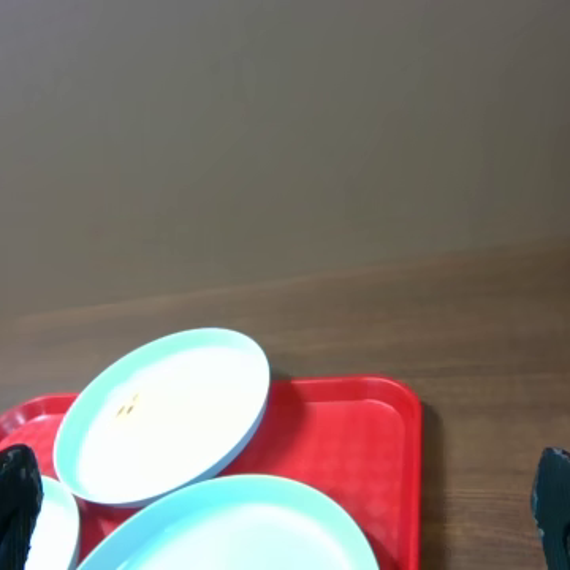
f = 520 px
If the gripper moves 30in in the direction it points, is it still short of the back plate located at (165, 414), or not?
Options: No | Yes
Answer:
No
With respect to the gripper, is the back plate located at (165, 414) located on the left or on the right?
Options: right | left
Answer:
left
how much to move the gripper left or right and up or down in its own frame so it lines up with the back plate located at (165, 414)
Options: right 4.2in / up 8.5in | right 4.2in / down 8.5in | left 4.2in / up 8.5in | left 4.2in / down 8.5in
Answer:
left 4.2in / down 8.5in
